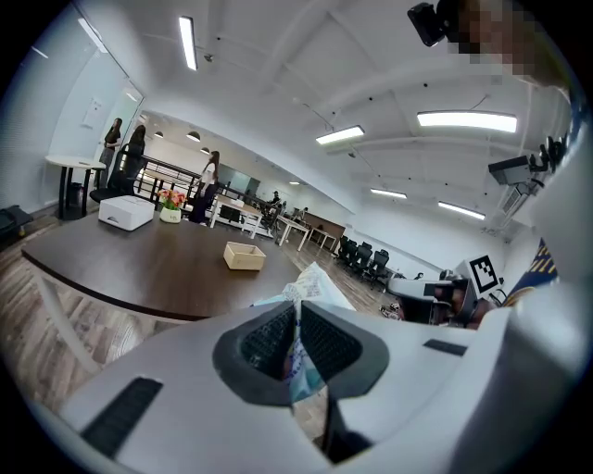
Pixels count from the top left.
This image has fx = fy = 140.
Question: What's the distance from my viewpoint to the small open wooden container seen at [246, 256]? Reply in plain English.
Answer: Relative to the camera, the small open wooden container seen at [246, 256] sits at a depth of 58 cm.

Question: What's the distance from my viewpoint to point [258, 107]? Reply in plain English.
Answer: Relative to the camera, point [258, 107] sits at a depth of 278 cm.

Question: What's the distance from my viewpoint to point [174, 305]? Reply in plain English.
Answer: Relative to the camera, point [174, 305] sits at a depth of 26 cm.

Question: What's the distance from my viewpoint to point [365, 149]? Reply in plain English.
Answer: Relative to the camera, point [365, 149] sits at a depth of 324 cm.

